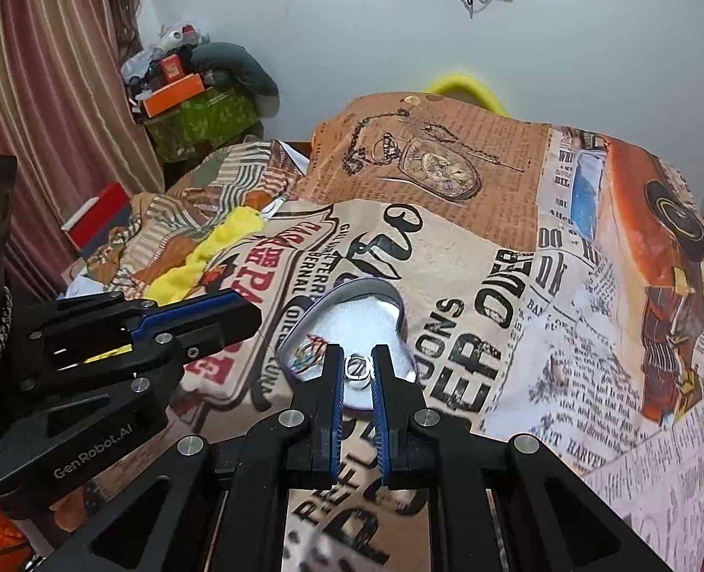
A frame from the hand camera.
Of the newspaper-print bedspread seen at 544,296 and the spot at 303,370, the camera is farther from the newspaper-print bedspread seen at 544,296.
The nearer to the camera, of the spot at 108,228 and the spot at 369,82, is the spot at 108,228.
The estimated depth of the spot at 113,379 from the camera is 86 mm.
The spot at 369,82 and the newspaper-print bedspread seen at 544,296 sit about 1274 mm from each other.
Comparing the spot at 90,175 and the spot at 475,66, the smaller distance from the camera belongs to the spot at 475,66.
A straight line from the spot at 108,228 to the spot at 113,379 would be 1075 mm long.
